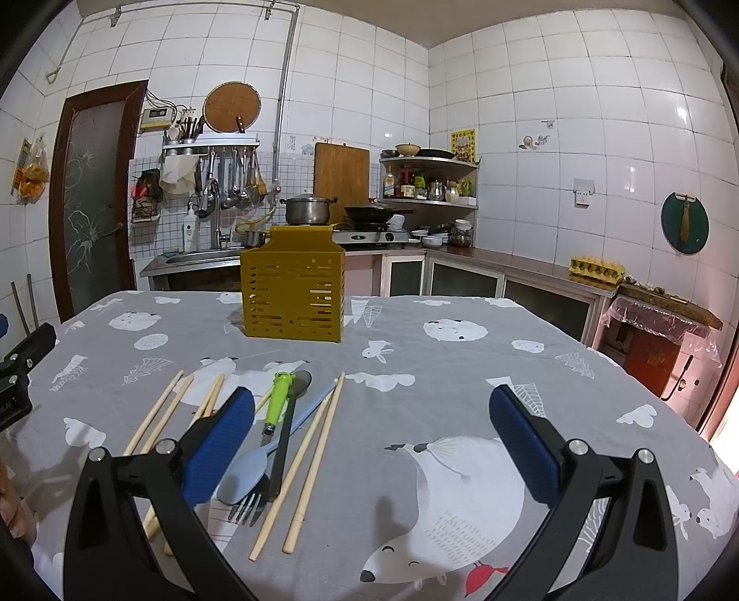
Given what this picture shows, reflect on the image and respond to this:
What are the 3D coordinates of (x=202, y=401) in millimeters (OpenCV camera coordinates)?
(-177, 103, 248)

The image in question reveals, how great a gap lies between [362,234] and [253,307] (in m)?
1.19

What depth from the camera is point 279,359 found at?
352mm

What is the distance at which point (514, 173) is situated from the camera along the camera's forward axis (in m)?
1.65

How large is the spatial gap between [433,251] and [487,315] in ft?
3.82

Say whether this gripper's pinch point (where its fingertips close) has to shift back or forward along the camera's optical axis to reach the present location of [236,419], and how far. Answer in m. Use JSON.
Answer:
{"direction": "back", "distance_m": 0.044}

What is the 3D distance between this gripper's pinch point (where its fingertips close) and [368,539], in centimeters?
11.0

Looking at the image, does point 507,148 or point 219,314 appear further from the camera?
point 507,148

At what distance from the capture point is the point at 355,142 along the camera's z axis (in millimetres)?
1852

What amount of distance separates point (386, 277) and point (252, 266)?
123.5 centimetres

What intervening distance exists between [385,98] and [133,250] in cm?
213.2

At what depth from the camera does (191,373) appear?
11.60 inches

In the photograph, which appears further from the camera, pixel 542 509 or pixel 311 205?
pixel 311 205

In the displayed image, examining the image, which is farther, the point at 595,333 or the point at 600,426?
the point at 595,333

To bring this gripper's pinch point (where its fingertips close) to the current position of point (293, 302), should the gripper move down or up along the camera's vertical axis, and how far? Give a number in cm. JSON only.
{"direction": "up", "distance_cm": 3.8}

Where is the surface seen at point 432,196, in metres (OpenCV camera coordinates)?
(0.451, -0.780, 1.940)

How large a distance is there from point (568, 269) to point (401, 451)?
1613mm

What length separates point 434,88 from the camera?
2014mm

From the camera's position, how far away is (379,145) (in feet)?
6.46

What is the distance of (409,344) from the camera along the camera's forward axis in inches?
16.40

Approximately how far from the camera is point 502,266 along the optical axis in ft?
4.21

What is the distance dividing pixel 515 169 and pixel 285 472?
2.09 metres

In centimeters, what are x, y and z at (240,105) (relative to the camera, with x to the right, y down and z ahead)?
(-80.5, -122.2, 130.9)

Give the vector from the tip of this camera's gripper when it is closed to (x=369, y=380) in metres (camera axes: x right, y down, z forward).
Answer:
(-0.002, 0.052, 0.189)

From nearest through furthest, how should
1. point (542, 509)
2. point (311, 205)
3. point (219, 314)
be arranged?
point (542, 509) → point (219, 314) → point (311, 205)

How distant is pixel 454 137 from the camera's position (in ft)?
6.55

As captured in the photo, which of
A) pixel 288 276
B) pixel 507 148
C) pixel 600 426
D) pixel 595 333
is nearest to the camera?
pixel 600 426
